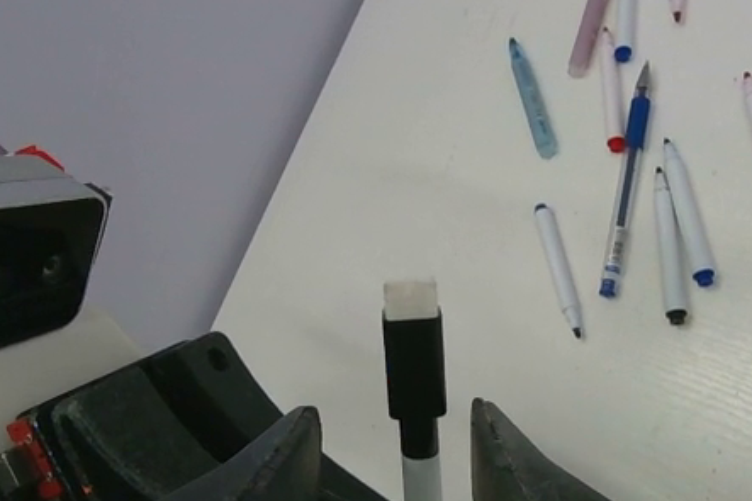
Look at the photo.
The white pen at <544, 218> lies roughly 26.6 centimetres from the fingertips.
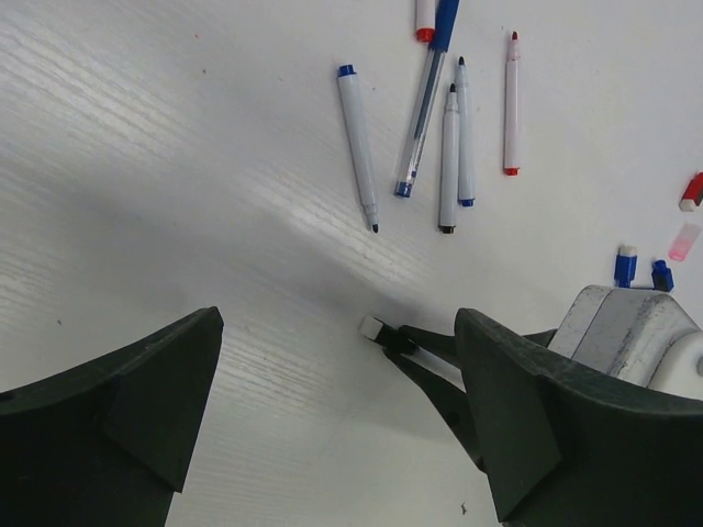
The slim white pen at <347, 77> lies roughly 13.0 centimetres from the fingertips.
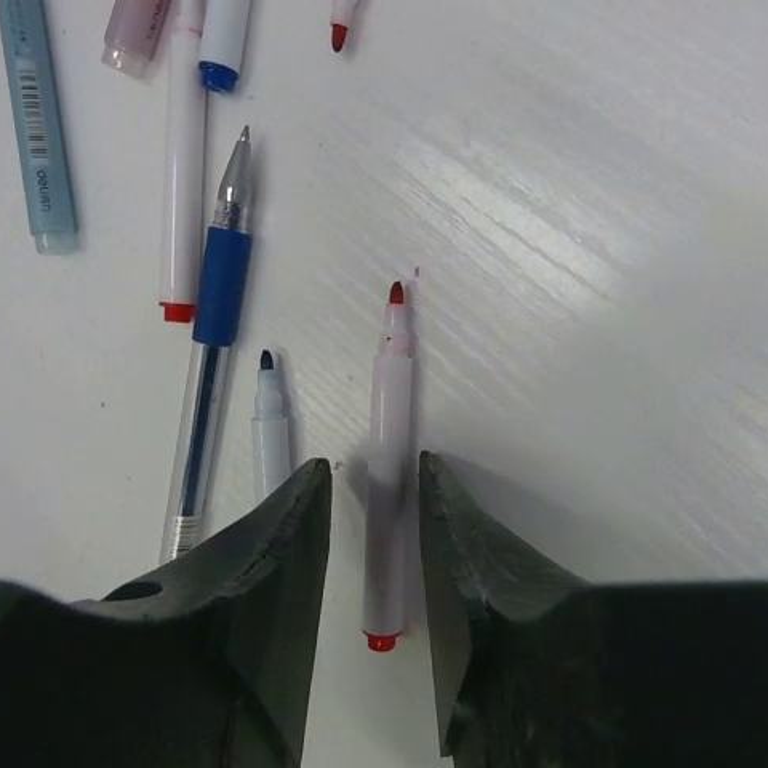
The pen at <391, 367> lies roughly 2.5 centimetres from the fingertips.
